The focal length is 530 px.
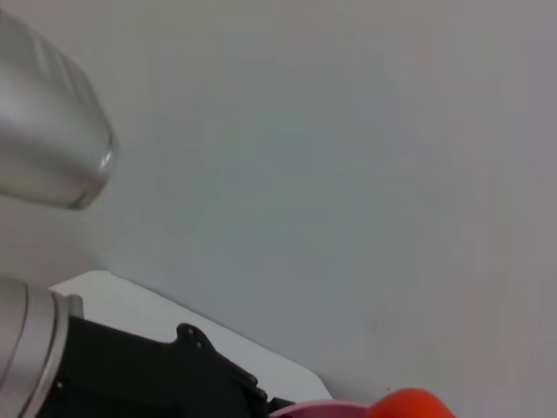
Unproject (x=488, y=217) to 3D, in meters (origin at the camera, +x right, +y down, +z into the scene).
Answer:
(0.156, 0.005, 0.405)

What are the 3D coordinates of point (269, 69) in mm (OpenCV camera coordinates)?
(-13, -126, 471)

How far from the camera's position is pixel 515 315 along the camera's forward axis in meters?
0.42

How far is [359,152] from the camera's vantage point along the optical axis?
17.68 inches

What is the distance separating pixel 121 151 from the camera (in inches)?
24.76

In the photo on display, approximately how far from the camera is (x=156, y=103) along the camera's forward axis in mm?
570

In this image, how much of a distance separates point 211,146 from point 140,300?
25.1cm

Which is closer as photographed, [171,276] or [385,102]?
[385,102]

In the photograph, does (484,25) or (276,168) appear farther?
(276,168)

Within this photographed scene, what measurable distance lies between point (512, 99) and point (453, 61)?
49 mm

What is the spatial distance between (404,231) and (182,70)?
272 millimetres

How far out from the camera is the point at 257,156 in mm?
514

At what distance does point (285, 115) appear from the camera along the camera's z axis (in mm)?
479

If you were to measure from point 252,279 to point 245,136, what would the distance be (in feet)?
0.53

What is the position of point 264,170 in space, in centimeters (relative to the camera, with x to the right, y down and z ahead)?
(-2.0, -3.9, 51.5)

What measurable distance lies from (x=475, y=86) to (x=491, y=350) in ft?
0.70

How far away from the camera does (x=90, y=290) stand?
694 mm

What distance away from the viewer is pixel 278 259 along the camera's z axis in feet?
1.78

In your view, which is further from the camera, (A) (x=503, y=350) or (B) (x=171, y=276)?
(B) (x=171, y=276)

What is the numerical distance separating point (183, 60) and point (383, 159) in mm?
229

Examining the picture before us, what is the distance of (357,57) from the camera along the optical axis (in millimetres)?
422
